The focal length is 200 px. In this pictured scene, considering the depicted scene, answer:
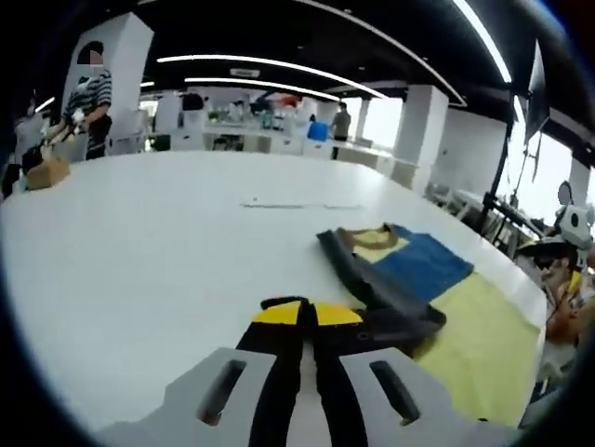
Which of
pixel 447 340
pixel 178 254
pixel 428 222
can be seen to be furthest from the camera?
pixel 428 222

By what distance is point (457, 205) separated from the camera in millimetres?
1855

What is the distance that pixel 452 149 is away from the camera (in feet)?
10.924

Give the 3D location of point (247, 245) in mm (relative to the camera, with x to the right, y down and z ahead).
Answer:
(-82, 36, 270)

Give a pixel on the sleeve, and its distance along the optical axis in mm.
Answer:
[376,297], 194 mm

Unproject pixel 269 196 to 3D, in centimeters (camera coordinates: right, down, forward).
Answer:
(-8.2, -5.1, 43.5)

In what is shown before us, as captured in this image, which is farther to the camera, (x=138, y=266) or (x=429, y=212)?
(x=429, y=212)

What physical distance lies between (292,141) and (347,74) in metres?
3.439

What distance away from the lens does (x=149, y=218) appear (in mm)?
270

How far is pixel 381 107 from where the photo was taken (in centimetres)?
456.9

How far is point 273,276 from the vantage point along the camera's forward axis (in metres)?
0.227

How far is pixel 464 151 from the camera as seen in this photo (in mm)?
3057

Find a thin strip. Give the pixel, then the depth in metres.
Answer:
[288, 205], 0.414 metres

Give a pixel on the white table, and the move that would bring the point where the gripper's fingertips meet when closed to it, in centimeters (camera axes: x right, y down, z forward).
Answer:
(139, 251), offset (-22.7, -0.6, 7.4)

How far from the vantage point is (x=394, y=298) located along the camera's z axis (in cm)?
19.7

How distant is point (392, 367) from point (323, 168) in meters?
0.824

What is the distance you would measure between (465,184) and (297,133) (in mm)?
3583

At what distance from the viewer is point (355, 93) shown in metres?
5.091

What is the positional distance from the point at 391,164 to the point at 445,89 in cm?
244.5

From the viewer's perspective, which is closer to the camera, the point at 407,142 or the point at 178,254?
the point at 178,254
